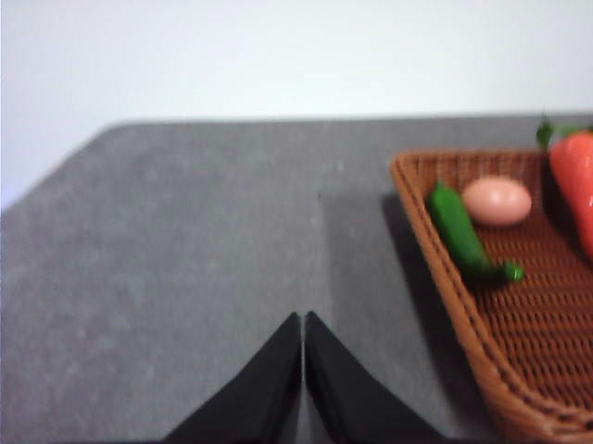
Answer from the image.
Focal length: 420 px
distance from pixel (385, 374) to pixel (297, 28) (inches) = 22
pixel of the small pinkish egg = (498, 200)
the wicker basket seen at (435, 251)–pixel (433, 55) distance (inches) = 20
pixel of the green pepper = (460, 232)
